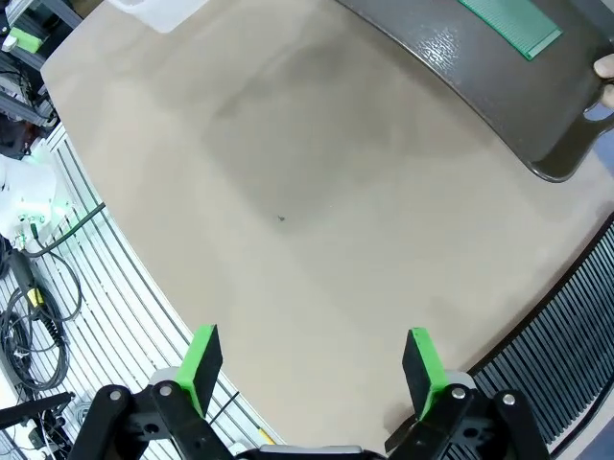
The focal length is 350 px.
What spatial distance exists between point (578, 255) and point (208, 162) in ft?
1.705

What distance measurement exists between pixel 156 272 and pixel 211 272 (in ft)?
0.268

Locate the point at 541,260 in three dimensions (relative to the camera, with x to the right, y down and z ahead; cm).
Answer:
(30.2, 2.7, 37.1)

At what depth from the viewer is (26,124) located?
5.116ft

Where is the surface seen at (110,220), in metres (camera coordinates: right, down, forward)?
(-0.385, -0.037, 0.598)

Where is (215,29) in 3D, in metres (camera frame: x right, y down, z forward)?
(-0.144, -0.330, 0.455)

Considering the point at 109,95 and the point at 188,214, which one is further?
the point at 109,95

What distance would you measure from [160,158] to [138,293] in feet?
0.904

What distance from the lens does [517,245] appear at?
1.237 feet

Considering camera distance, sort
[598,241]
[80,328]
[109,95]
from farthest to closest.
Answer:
[80,328] > [109,95] > [598,241]

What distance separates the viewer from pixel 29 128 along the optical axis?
5.134ft

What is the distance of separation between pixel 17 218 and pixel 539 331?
0.934 m

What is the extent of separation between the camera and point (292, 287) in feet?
1.343

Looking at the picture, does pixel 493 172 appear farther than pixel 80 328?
No

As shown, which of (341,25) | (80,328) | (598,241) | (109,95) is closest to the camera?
(598,241)

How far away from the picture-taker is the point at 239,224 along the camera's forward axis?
424 mm

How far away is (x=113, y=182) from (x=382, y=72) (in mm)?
416

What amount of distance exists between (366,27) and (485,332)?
17.57 inches

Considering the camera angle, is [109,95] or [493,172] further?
[109,95]

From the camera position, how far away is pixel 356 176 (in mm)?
410

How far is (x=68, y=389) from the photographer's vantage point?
0.587m

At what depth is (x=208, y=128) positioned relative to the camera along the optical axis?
0.440 metres

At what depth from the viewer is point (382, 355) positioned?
0.389m
